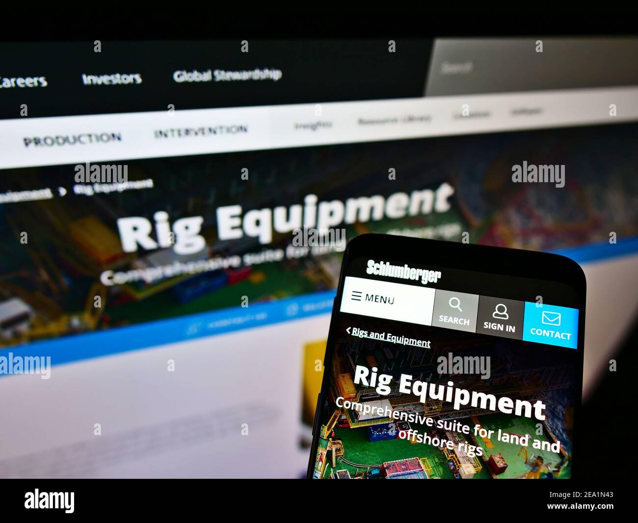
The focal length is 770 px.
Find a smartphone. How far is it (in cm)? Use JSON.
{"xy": [451, 363], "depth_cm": 22.2}
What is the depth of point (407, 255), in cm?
22.8
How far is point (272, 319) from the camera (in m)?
0.298
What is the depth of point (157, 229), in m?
0.272
